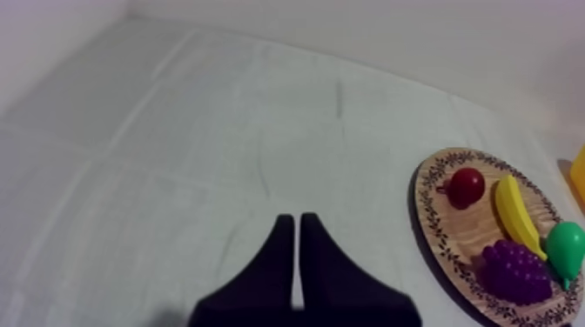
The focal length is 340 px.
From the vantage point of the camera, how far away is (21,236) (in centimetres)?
25.9

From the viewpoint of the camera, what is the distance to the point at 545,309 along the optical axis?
30.3 centimetres

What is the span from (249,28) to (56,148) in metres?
0.419

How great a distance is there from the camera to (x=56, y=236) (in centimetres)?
27.3

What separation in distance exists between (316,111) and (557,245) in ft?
1.330

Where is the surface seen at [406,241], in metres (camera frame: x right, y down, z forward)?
(0.128, 0.085, 0.359)

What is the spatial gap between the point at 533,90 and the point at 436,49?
281 millimetres

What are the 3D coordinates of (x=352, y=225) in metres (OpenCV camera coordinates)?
(0.066, 0.065, 0.364)

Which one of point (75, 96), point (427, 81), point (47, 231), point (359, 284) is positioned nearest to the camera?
point (359, 284)

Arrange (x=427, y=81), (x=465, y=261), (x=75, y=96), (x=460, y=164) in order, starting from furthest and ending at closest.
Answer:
(x=427, y=81)
(x=460, y=164)
(x=75, y=96)
(x=465, y=261)

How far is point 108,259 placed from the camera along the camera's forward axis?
10.88 inches

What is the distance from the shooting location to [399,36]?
1.920 ft

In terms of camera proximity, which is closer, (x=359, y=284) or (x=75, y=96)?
(x=359, y=284)

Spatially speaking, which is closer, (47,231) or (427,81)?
(47,231)

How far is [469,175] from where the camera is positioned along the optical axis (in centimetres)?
38.5

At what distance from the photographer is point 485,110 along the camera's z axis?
0.645 m

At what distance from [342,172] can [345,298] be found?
13.86 inches

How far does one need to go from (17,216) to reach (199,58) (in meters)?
0.375

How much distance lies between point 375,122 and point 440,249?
23.2 cm

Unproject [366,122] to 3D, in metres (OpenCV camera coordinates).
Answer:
(0.112, -0.067, 0.503)

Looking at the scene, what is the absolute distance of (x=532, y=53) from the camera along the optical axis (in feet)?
1.825

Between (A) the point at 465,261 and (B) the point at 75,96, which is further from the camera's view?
(B) the point at 75,96

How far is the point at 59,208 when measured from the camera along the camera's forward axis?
29.4cm
